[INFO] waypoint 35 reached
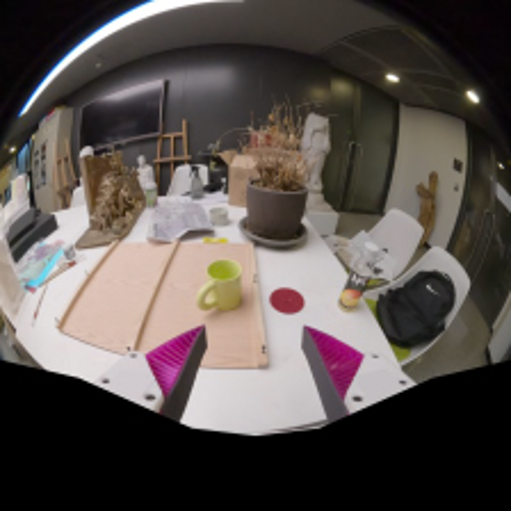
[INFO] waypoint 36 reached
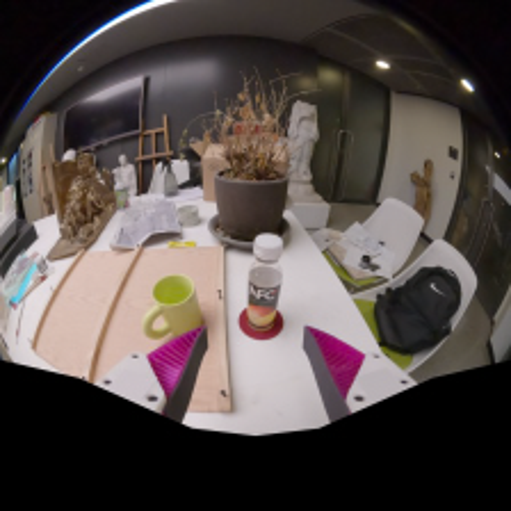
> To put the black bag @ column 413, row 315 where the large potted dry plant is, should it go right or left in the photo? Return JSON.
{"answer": "left"}
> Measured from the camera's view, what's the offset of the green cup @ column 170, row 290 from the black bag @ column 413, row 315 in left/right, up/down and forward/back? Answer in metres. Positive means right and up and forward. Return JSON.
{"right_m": -0.783, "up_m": 0.174, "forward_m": -0.220}
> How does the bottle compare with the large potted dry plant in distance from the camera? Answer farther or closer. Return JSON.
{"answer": "closer"}
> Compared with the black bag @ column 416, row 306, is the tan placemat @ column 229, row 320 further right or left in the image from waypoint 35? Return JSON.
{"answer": "left"}
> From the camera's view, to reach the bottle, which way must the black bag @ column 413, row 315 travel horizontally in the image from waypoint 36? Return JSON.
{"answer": "left"}
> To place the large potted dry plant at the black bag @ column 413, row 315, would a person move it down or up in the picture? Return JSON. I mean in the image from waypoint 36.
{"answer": "down"}
